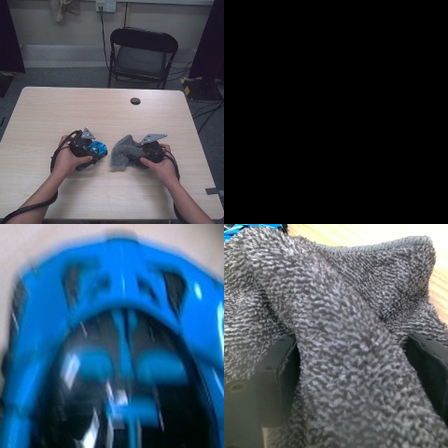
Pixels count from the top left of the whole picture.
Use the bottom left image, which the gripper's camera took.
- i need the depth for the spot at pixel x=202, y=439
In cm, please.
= 7.5
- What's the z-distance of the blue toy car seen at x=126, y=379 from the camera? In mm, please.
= 76
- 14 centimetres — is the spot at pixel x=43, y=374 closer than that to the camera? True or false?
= True.
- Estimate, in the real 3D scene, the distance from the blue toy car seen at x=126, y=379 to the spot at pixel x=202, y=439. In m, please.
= 0.019
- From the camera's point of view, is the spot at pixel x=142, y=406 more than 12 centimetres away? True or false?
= False.
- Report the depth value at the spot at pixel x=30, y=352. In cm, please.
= 7.6
